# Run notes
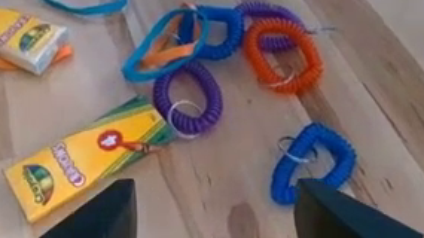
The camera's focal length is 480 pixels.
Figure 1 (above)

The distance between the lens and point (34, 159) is 276 mm.
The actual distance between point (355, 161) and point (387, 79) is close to 74 mm.
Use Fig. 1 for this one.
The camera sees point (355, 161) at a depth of 282 mm.
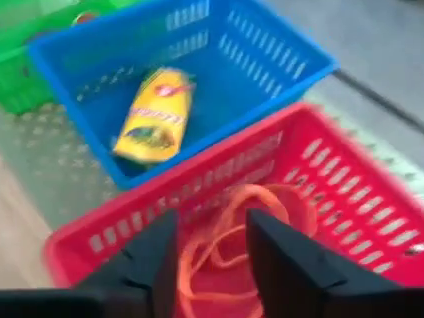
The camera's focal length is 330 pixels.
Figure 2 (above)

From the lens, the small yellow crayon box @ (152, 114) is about 195 mm away.
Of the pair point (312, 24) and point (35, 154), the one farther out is point (312, 24).
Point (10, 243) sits 299 mm from the camera.
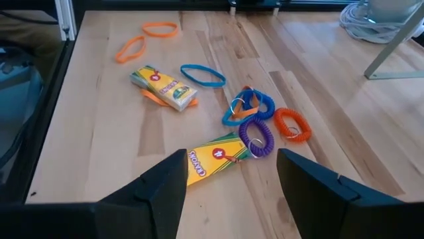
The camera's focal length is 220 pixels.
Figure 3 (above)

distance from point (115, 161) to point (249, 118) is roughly 172 mm
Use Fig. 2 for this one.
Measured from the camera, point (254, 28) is 230 mm away.
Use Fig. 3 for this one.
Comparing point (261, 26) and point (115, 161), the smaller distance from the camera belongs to point (115, 161).
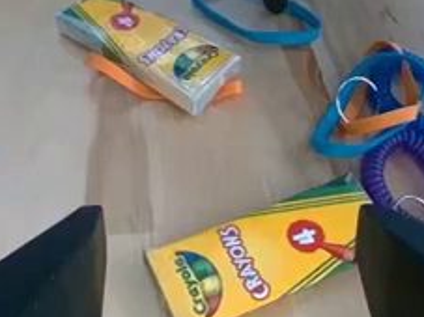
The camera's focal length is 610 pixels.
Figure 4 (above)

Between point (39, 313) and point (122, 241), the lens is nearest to point (39, 313).
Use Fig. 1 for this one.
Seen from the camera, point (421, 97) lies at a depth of 316 mm.
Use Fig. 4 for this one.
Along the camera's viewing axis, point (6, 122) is 291 mm out.
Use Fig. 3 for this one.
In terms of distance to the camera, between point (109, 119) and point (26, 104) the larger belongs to point (26, 104).
